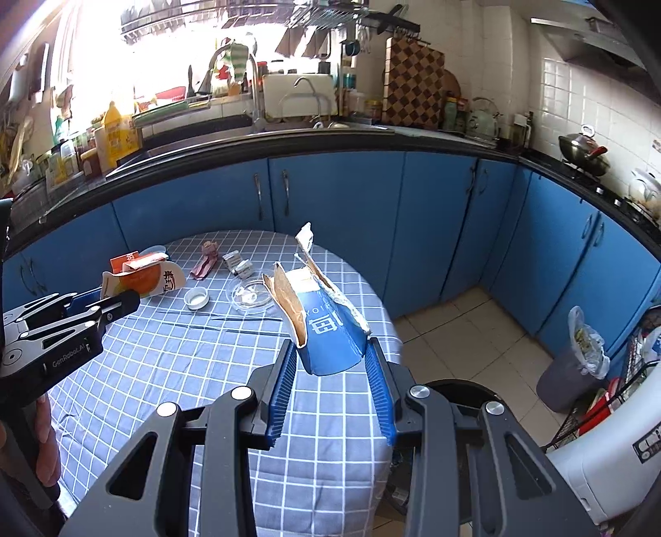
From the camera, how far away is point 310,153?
535 millimetres

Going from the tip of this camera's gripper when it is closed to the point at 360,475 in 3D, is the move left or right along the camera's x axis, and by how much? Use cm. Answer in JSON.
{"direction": "right", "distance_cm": 2.7}

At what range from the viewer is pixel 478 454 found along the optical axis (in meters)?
0.05

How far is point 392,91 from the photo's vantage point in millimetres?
843

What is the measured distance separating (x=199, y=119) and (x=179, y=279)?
941 millimetres

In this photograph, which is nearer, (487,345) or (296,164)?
(296,164)

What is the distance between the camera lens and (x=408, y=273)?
950mm

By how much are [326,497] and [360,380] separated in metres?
0.14

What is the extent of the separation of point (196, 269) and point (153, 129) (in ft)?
2.62

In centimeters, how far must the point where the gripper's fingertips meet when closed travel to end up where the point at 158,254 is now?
16.2

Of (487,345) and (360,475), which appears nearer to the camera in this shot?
(360,475)

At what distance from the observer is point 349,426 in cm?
22.4

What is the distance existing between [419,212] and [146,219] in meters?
0.79

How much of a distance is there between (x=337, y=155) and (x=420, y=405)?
599 millimetres

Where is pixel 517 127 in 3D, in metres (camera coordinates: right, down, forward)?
(1.088, -0.892, 0.969)

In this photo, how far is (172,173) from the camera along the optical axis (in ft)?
1.40

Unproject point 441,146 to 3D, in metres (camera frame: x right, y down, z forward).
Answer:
(0.348, -0.421, 0.659)

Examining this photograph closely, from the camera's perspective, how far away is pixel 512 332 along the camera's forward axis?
105.3 cm

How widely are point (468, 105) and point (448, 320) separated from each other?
4.059 ft

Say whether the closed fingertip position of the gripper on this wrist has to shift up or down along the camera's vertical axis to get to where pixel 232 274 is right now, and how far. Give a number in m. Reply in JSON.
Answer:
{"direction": "up", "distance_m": 0.046}

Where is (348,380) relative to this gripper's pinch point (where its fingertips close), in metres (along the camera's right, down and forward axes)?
(0.019, 0.075, 0.138)

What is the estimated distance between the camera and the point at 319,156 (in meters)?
0.55

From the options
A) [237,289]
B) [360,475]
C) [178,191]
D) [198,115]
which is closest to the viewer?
[360,475]

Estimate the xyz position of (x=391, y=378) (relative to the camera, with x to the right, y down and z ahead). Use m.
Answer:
(0.022, 0.035, 0.083)

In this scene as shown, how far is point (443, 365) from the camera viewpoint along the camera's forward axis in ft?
3.09

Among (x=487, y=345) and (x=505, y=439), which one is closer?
(x=505, y=439)

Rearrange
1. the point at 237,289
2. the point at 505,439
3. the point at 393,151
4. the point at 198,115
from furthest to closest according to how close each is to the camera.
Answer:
the point at 198,115, the point at 393,151, the point at 237,289, the point at 505,439
